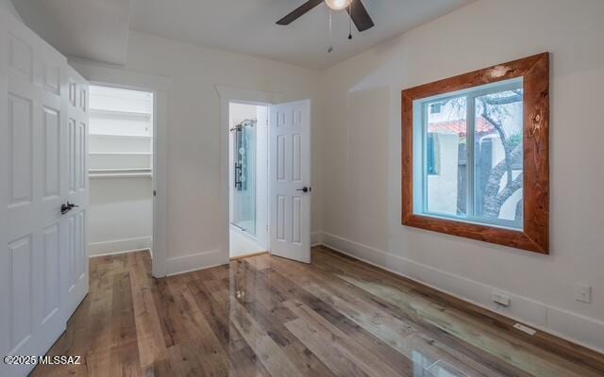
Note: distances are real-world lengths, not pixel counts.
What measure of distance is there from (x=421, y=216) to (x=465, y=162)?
68cm

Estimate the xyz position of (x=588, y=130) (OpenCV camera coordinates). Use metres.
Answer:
(1.97, -0.40, 1.96)

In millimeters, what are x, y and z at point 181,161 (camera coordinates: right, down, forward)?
(-1387, -310, 3299)

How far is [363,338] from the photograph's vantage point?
2.04 metres

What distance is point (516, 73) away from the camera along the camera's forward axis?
2.26 m

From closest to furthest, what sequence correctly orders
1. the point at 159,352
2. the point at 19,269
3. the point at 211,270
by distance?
the point at 19,269 → the point at 159,352 → the point at 211,270

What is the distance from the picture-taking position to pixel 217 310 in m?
2.44

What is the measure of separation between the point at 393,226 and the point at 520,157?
1402 mm

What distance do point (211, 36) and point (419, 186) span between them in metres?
2.81

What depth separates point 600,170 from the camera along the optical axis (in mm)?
1924

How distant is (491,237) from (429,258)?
66 cm

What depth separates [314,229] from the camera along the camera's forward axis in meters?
4.45

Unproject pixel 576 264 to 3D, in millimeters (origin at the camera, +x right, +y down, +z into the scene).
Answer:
(1950, 540, 2035)

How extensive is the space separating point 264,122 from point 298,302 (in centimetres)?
270

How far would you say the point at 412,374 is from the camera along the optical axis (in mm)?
1692

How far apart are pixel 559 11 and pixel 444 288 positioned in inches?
95.6

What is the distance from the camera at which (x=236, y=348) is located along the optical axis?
76.4 inches

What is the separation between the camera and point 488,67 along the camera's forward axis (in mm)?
2445

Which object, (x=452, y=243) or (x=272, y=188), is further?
(x=272, y=188)

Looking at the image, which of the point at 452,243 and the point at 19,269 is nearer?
the point at 19,269

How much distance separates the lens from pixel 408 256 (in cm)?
316

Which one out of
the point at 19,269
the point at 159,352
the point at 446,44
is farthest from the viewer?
the point at 446,44

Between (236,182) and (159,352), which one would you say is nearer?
(159,352)
